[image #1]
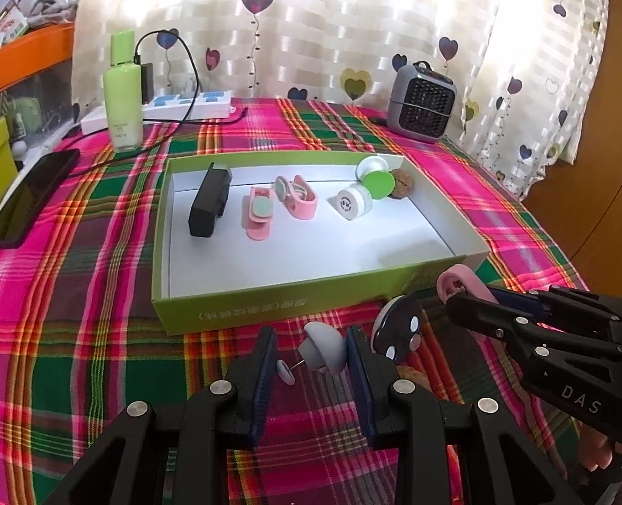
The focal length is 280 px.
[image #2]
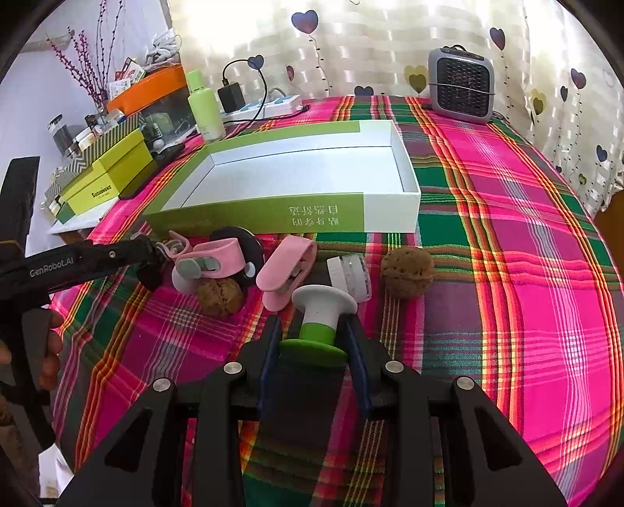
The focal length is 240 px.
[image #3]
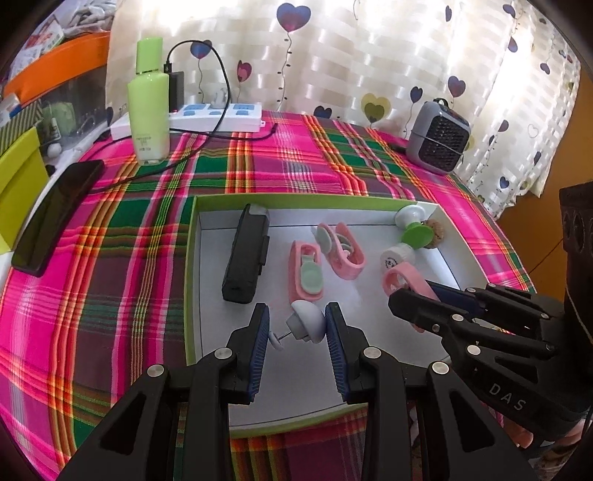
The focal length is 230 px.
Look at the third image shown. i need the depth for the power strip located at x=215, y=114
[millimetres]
275 millimetres
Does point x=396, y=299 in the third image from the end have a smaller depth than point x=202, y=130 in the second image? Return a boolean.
true
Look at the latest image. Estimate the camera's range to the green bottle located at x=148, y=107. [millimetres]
163 millimetres
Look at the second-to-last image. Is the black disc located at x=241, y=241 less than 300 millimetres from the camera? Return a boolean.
true
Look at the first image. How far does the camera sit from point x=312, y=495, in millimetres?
97 millimetres
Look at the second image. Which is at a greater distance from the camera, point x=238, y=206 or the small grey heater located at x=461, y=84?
the small grey heater located at x=461, y=84
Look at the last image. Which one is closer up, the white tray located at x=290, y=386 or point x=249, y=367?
point x=249, y=367
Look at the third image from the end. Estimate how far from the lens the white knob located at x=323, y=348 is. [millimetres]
106 millimetres
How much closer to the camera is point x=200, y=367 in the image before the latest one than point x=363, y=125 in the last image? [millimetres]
344 millimetres
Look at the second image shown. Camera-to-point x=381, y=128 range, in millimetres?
229 millimetres
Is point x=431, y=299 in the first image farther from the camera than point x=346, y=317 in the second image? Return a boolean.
true
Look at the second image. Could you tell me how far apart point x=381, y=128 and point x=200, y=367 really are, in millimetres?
278 millimetres
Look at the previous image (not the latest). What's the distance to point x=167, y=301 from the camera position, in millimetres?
164 millimetres
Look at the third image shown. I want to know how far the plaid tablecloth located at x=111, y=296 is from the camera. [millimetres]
121 millimetres
